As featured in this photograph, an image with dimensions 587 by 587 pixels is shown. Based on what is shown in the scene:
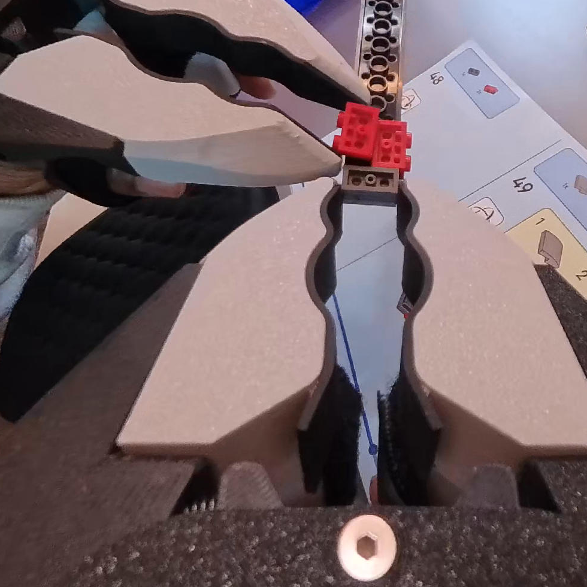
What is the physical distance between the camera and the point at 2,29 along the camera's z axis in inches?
5.52

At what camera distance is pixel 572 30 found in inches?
7.82

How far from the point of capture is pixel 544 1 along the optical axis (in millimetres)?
218

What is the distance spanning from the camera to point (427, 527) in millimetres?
55

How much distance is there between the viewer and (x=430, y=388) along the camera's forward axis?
0.072m

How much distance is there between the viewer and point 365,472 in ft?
0.555

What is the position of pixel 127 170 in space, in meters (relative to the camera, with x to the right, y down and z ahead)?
(-0.043, -0.035, 0.137)

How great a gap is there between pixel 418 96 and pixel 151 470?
231 millimetres

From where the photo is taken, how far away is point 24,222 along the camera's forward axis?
0.734 ft

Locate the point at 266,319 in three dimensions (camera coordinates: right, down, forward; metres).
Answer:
(-0.003, 0.004, 0.086)

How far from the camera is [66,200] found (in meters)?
0.387

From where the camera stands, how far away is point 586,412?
6.6 cm

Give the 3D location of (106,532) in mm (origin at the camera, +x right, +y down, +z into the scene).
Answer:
(-20, 26, 64)
